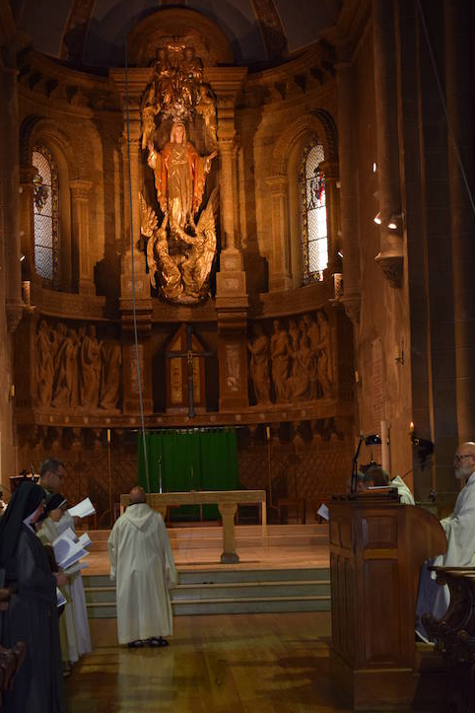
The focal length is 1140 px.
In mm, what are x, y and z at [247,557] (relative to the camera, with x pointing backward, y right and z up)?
(-16858, 153, -2971)

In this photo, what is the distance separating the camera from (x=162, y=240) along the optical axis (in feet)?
77.6

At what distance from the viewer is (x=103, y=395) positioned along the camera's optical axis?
23153mm

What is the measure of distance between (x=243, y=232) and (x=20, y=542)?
18199mm

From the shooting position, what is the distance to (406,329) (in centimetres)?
1671

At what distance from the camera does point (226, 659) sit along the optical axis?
9.81m

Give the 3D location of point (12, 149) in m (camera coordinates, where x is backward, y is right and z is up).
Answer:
(-20.98, -4.12, 3.78)

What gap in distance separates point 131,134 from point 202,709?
58.4 feet

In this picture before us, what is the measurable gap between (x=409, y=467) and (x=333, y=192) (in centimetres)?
758

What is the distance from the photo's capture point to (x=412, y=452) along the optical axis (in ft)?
53.5

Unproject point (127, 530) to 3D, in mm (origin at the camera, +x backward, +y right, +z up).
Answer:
(-11609, -1119, -1767)

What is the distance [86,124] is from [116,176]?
1.24 metres

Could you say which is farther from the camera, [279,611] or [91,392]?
[91,392]

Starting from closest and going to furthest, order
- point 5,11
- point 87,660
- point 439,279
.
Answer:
point 87,660
point 439,279
point 5,11

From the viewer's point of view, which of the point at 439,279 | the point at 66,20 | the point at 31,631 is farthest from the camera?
the point at 66,20

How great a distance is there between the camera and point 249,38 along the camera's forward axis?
2452 centimetres

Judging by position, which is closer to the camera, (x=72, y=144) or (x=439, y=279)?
(x=439, y=279)

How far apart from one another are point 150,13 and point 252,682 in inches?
742

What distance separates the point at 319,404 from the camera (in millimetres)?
22103

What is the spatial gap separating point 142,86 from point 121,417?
6.88m

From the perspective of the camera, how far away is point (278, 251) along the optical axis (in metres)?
23.8

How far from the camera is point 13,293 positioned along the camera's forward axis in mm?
20415

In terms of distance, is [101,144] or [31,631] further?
[101,144]
